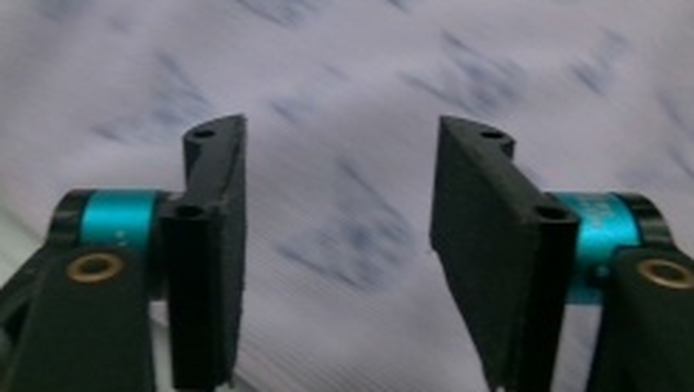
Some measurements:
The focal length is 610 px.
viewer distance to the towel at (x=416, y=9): 18 centimeters
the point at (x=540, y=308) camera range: 8 centimeters
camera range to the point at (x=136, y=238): 8 centimeters
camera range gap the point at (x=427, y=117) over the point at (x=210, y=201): 8 centimeters
